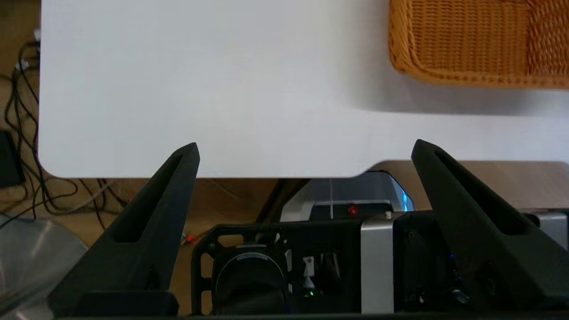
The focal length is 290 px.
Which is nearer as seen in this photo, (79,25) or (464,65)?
(79,25)

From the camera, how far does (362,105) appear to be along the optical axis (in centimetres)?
41.1

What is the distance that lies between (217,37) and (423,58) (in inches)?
11.99

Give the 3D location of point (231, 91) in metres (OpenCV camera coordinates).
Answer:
(-0.076, -0.095, 0.377)

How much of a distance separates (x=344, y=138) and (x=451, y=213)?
1.028ft

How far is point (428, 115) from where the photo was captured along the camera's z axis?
0.430 m

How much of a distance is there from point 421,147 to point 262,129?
0.283 meters

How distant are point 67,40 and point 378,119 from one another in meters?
0.411

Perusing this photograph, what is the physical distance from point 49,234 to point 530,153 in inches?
54.51

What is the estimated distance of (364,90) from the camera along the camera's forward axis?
412 millimetres

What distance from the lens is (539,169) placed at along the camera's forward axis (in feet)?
2.538

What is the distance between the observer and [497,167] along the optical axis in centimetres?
76.6

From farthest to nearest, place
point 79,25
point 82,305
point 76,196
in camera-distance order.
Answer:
1. point 76,196
2. point 79,25
3. point 82,305

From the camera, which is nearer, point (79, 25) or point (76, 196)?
point (79, 25)

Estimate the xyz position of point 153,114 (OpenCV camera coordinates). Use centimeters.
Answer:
(-17.0, -6.2, 35.9)

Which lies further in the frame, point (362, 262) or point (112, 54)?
point (362, 262)

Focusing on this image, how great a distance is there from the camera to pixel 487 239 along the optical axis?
0.078 metres

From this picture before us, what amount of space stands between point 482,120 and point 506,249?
1.512 ft

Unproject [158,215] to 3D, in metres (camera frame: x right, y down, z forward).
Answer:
(-0.037, 0.015, 0.082)

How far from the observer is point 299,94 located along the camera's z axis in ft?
1.292

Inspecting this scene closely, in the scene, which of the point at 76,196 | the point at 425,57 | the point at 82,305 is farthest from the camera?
the point at 76,196

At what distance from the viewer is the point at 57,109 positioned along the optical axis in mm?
339

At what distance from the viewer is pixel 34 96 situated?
3.231 ft
